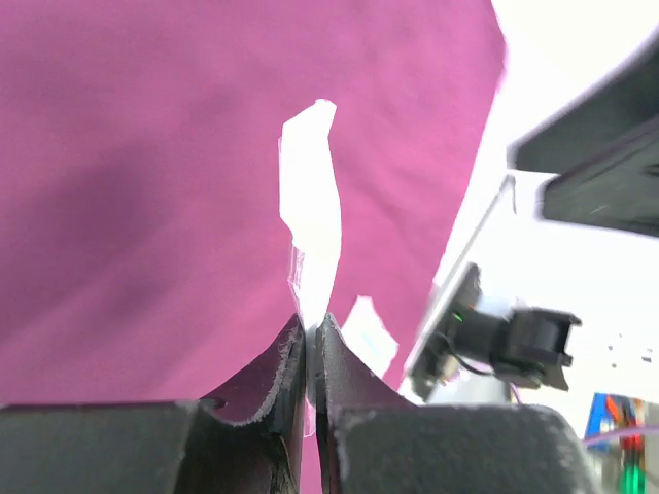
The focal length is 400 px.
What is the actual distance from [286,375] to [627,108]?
198 millimetres

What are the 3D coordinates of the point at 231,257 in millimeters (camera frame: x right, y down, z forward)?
(-59, 4, 227)

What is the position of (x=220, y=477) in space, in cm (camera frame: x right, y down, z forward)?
(-1.1, 2.2, 3.9)

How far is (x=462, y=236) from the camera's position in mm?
534

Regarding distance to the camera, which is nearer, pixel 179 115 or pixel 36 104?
pixel 36 104

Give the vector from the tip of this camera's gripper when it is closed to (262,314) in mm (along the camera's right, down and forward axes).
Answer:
(-39, 16, 106)

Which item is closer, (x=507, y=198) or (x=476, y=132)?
(x=476, y=132)

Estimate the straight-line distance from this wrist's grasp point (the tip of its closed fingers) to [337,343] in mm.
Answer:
39

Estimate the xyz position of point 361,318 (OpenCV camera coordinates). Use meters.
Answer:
(0.023, 0.060, 0.352)

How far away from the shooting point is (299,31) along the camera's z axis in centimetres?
23.7

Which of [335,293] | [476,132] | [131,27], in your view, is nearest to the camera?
[131,27]

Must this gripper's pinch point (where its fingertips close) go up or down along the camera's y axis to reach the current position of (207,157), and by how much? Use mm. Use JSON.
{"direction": "up", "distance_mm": 71}

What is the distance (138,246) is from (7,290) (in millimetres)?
50

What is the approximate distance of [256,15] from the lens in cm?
21.2

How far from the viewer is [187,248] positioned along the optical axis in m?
0.203

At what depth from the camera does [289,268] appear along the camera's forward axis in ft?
0.878

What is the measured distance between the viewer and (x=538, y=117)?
0.570 meters

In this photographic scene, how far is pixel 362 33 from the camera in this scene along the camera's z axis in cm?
28.4

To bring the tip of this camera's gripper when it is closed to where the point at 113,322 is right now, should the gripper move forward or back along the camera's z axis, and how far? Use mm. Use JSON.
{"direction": "forward", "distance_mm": 31}

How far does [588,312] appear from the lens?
0.765m

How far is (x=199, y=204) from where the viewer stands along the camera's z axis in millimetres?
204

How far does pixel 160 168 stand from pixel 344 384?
5.78 inches

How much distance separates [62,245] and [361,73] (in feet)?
0.736

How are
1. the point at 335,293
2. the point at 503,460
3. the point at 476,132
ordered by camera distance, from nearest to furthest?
the point at 503,460
the point at 335,293
the point at 476,132

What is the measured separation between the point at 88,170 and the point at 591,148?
22.9 centimetres

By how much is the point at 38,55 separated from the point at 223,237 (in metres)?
0.110

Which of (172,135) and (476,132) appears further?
(476,132)
